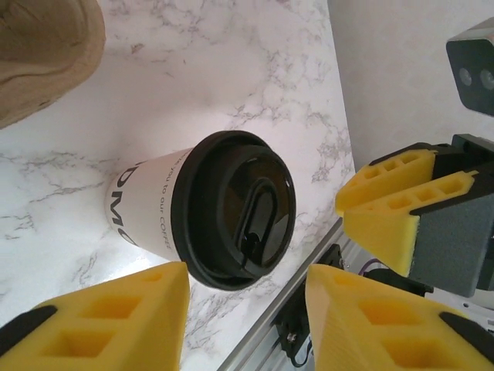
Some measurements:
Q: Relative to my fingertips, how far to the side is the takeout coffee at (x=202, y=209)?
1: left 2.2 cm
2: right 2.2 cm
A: 1
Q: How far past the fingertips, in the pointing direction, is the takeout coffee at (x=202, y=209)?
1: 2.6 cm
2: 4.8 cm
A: 2
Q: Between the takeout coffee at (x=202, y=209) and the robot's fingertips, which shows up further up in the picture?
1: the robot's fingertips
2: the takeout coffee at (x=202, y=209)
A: 2
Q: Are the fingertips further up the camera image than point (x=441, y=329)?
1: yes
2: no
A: 1
